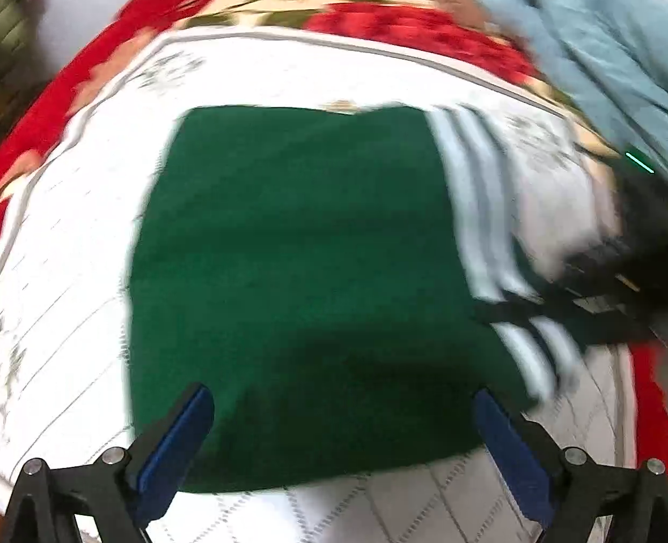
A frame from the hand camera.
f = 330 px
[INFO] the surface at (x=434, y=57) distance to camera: 46.3 cm
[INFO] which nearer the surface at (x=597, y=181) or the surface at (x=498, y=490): the surface at (x=498, y=490)
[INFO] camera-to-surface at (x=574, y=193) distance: 34.3 cm
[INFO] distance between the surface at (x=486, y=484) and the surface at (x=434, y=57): 60.8 cm
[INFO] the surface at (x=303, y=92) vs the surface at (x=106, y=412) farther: the surface at (x=303, y=92)
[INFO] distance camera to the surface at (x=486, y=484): 18.6 cm
